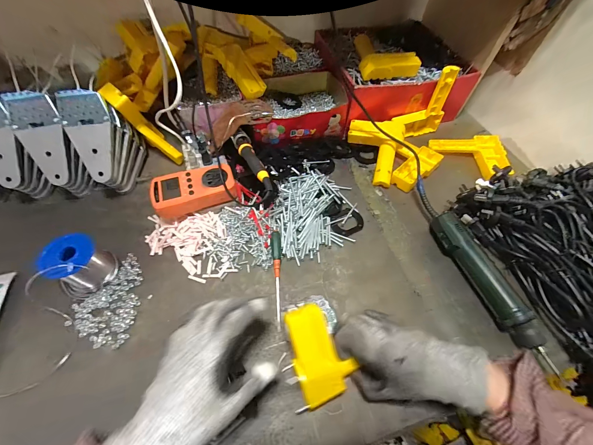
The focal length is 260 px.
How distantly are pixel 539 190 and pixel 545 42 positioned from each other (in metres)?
0.281

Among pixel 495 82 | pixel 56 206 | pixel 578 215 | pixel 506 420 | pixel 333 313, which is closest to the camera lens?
pixel 506 420

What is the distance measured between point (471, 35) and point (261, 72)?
1.478 ft

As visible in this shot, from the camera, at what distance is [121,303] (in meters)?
0.369

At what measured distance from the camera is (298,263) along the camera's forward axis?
16.23 inches

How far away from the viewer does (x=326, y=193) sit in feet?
1.557

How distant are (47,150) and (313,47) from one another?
587mm

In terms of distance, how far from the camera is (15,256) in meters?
0.406

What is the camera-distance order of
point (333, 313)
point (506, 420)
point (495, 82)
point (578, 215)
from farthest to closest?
point (495, 82), point (578, 215), point (333, 313), point (506, 420)

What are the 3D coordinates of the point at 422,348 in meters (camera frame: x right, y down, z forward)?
(0.138, 0.138, 0.281)

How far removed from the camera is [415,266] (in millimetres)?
416

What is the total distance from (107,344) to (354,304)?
338 millimetres

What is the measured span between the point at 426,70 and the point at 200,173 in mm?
526

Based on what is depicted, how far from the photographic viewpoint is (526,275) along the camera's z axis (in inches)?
15.54

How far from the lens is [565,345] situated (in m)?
0.354

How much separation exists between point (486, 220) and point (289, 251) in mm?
327

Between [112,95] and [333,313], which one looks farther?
[112,95]

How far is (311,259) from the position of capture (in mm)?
417

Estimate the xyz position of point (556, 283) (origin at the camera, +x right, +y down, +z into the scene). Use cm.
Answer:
(37.4, 8.8, 36.9)

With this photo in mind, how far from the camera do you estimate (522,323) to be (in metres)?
0.338

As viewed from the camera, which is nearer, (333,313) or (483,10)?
(333,313)

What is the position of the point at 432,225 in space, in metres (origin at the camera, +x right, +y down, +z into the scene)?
(0.234, 0.005, 0.440)

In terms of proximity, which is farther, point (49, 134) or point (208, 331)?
point (49, 134)
